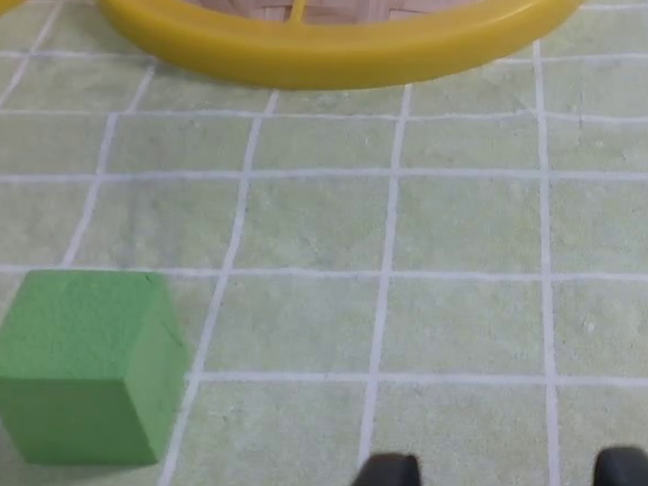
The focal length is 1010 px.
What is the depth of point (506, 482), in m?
0.251
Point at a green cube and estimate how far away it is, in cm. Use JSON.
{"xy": [85, 364], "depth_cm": 23.4}
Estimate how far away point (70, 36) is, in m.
0.398
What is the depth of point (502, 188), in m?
0.330
